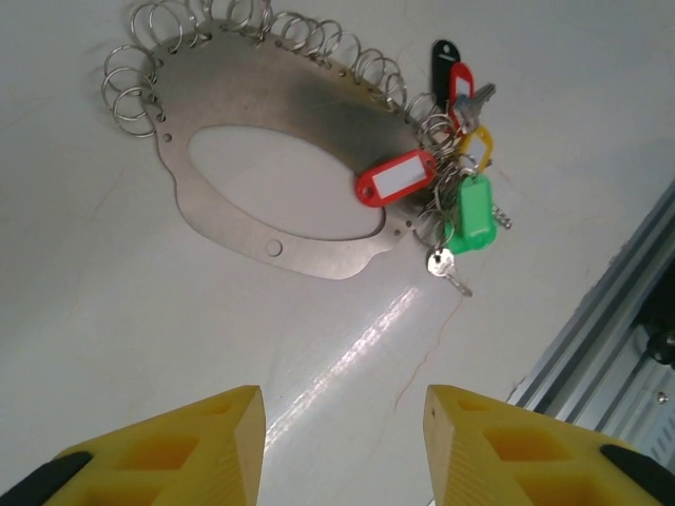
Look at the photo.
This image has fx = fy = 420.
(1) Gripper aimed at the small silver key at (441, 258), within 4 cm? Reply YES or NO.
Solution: NO.
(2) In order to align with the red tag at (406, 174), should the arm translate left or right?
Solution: Hmm, right.
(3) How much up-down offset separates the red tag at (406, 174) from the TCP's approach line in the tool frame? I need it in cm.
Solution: A correction of 0.8 cm up.
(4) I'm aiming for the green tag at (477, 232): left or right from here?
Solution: Should be right.
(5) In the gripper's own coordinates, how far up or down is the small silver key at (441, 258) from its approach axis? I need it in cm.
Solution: Move the gripper 4.5 cm down.
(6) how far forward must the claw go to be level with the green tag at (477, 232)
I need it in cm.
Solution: 16.7 cm ahead.
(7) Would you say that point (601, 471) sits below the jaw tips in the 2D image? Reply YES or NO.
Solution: YES.
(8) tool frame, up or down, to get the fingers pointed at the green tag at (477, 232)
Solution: Move the gripper down.
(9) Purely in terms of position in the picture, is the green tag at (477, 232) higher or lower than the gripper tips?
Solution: The green tag at (477, 232) is higher in the picture.
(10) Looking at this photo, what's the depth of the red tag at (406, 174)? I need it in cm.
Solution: Roughly 24.1 cm from the viewpoint.
